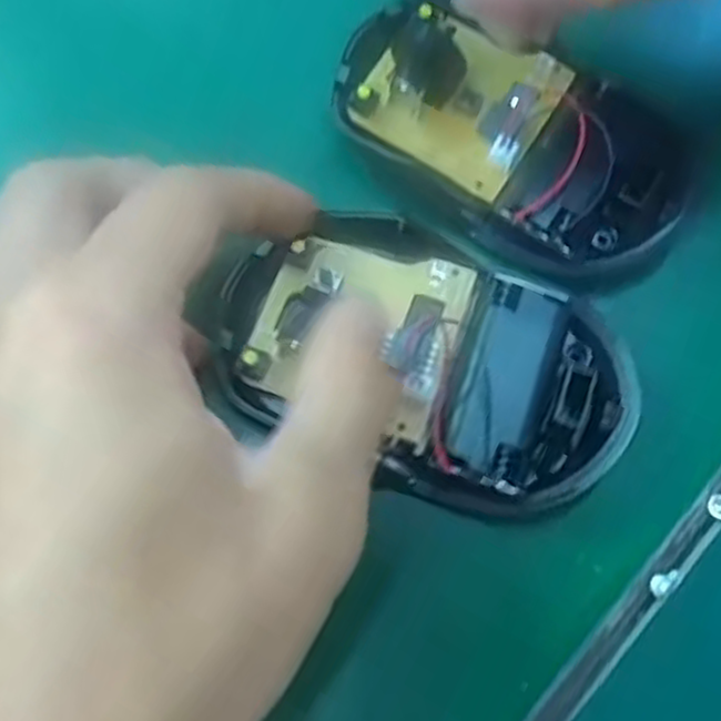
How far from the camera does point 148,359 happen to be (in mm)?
130

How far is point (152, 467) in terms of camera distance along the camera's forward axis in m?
0.124

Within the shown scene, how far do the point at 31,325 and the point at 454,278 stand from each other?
0.107m

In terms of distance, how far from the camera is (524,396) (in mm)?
194

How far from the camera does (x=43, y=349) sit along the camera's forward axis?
124 millimetres

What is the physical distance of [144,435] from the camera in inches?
4.92

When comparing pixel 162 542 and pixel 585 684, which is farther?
pixel 585 684

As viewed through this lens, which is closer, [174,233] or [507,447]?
[174,233]

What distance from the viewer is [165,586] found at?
0.120 meters

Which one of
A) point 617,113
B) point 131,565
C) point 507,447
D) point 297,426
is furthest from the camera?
point 617,113

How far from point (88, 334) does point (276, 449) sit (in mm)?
36

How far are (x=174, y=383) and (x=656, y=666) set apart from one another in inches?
7.60

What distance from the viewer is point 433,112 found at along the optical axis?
0.217 metres

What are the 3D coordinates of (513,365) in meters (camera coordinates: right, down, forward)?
(0.036, 0.001, 0.195)

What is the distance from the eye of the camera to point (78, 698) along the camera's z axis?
11.4cm

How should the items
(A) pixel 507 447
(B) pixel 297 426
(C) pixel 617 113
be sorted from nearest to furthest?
(B) pixel 297 426 → (A) pixel 507 447 → (C) pixel 617 113

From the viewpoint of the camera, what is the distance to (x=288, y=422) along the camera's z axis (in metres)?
0.145

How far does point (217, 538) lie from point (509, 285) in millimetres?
104

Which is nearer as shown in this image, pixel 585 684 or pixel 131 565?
pixel 131 565

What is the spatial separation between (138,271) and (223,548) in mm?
48

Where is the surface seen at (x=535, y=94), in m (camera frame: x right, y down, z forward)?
(0.046, -0.071, 0.217)

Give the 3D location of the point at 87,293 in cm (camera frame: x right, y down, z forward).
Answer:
(-4.3, -1.1, 13.1)
